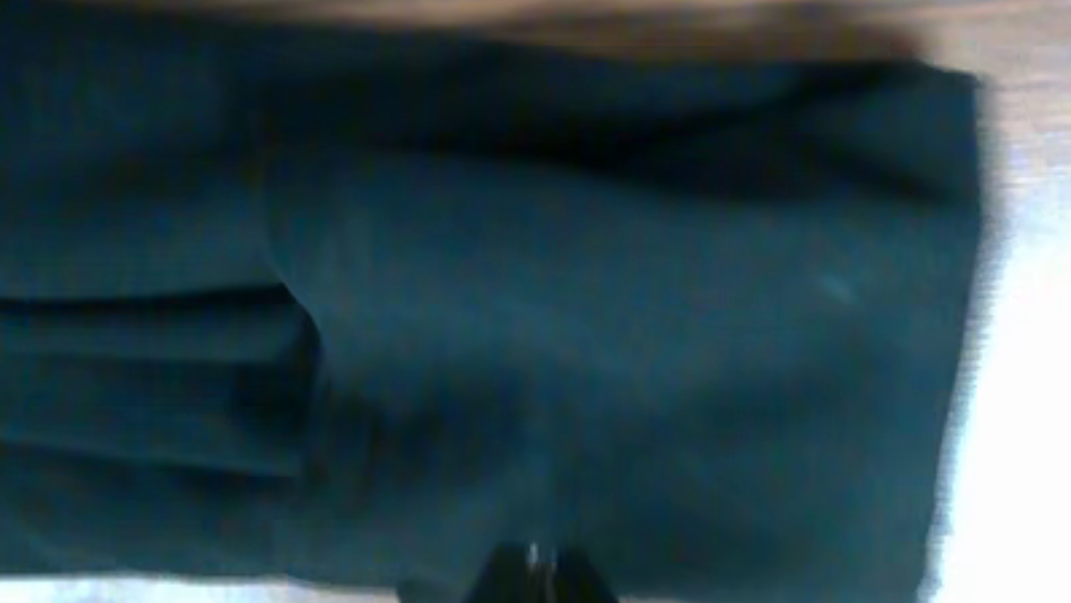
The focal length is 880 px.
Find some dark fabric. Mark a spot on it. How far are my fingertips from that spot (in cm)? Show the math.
Where the fingertips would meet: at (536, 590), depth: about 9.5 cm
Dark fabric: at (310, 302), depth: about 19.4 cm
Forward = object depth - fingertip depth = 19.4 - 9.5 = 9.9 cm
Right of the fingertips: about -5.0 cm
Down from the fingertips: about -2.7 cm
Distance = sqrt(forward^2 + right^2 + down^2) = sqrt(9.9^2 + (-5.0)^2 + (-2.7)^2) = 11.4 cm
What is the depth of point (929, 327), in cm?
18.4
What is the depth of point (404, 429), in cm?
20.7
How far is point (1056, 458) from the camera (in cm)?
20.3
